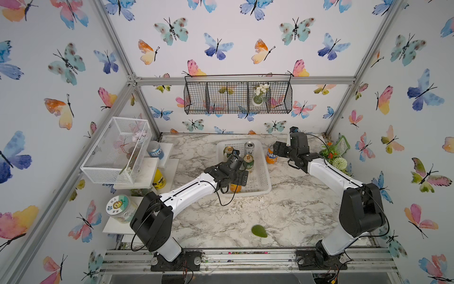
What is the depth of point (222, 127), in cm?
122.4
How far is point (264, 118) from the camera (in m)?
1.168
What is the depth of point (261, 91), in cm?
90.7
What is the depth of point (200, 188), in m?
0.546
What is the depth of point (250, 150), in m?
0.963
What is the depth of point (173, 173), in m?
1.022
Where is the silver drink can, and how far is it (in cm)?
(249, 146), 97.5 cm
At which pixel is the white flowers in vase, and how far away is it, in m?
(260, 90), 0.905 m
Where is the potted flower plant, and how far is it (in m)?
(328, 152), 0.926 m
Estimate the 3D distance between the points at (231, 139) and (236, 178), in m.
0.483
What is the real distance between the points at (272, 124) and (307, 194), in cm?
49.5
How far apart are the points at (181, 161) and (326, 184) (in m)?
0.808
